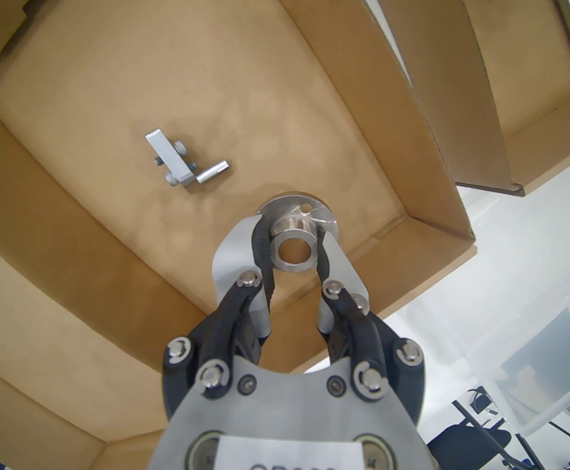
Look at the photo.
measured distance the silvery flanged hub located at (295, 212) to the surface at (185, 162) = 8.5 cm
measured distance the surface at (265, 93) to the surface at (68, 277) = 16.3 cm
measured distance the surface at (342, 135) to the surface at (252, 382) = 15.9 cm
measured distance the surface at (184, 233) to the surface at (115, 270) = 5.1 cm
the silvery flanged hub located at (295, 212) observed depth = 14.2 cm
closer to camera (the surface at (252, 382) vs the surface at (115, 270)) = The surface at (252, 382)
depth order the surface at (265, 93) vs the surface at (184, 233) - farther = The surface at (184, 233)
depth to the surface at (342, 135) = 15.7 cm
